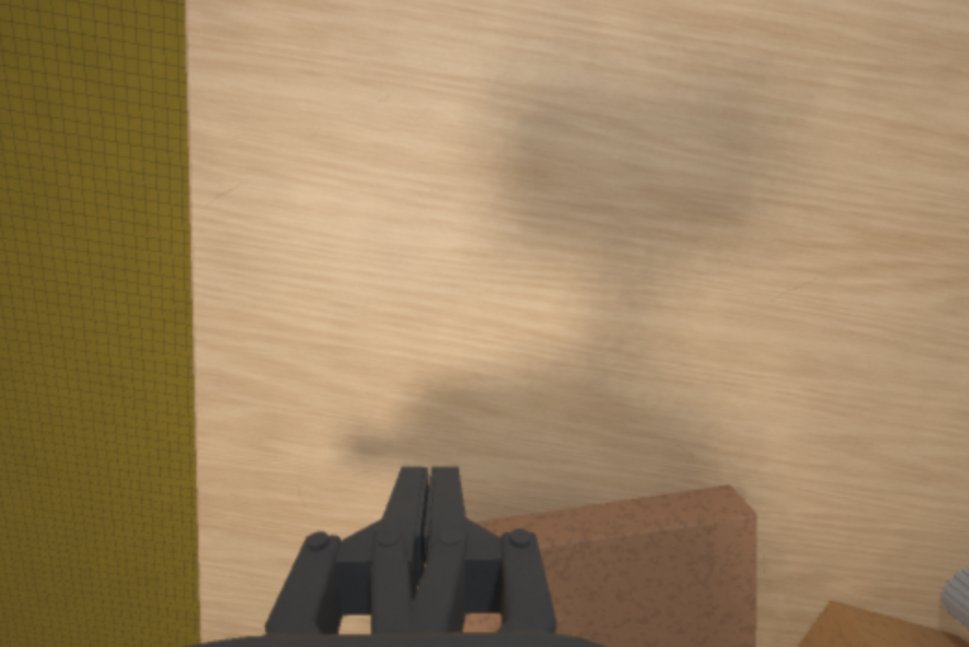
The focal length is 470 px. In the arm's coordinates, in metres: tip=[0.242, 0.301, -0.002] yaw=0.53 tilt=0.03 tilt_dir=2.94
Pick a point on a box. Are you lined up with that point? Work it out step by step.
Box: pixel (649, 573)
Spot straight below the gripper: (443, 408)
Error right in the image ≈ 0.081 m
Error up in the image ≈ -0.061 m
Image right, in the arm's axes = (cos(yaw), sin(yaw)) = (cos(0.53), sin(0.53)) = (0.863, 0.506)
Image up, in the arm's axes = (-sin(yaw), cos(yaw)) = (-0.506, 0.863)
Move = error right × image right + error up × image up = 0.081 × (0.863, 0.506) + (-0.061) × (-0.506, 0.863) = (0.101, -0.012) m
Goal = tip + move = (0.242, 0.301) + (0.101, -0.012) = (0.343, 0.289) m
Distance to move = √(0.101² + (-0.012)²) = 0.102 m
Lined up (within 0.02 m)? 0.102 ≥ 0.02, so no
